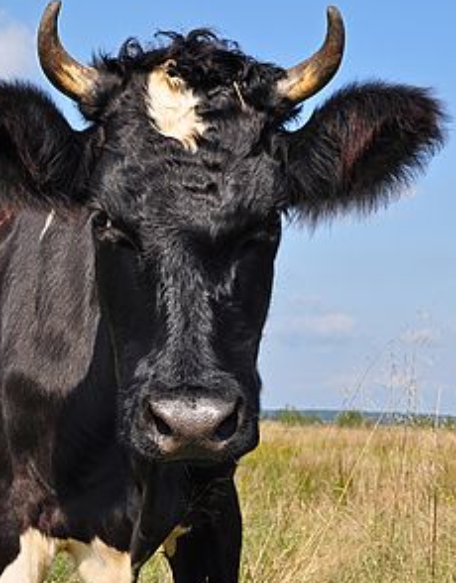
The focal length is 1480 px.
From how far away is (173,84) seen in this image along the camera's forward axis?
4.36 m

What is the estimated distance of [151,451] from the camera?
3.77m

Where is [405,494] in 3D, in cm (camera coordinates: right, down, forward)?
(91, 104, 751)

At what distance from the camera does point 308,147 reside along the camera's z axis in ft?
14.9

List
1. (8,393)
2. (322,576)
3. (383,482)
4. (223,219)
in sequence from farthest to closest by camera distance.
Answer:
(383,482)
(322,576)
(8,393)
(223,219)

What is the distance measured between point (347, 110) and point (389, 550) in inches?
124

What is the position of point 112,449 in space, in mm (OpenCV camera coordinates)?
(-359, 487, 4539)

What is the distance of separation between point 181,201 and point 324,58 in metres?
0.81

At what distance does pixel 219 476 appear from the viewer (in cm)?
464

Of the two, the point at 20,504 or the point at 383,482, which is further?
the point at 383,482

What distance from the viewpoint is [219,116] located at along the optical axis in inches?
168

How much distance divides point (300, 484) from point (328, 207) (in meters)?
7.09

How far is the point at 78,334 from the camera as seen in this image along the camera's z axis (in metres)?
4.72

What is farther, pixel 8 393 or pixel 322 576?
pixel 322 576

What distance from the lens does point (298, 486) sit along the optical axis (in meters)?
11.3

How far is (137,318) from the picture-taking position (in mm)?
4098

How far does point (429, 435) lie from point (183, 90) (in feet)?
8.01

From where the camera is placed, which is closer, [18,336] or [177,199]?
[177,199]

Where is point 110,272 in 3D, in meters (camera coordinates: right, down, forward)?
(-0.34, -0.05, 4.22)

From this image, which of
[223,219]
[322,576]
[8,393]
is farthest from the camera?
[322,576]

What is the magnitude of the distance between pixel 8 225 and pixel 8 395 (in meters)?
1.22

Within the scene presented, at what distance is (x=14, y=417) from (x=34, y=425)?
98 mm

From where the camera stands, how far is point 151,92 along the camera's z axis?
4.34 meters
